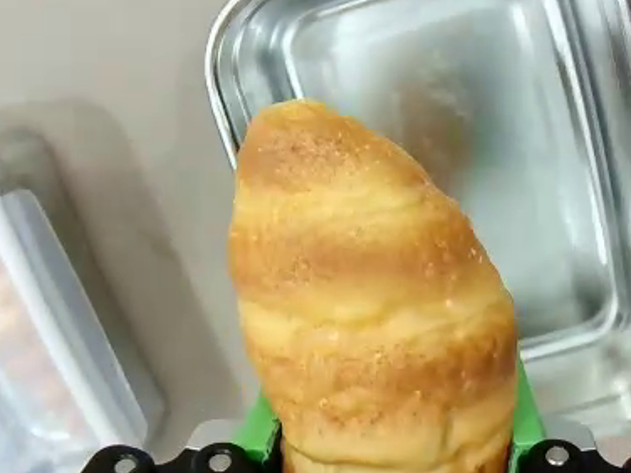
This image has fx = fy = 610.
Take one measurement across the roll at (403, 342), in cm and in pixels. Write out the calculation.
Physical size ≈ 4.9 cm
Opposite edges: (248, 355), (516, 333)
Size in pixels = sqrt((516 - 248)^2 + (355 - 333)^2) = 269 px
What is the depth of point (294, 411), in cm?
10.0
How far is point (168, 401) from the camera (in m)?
0.287
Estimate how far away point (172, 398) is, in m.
0.287
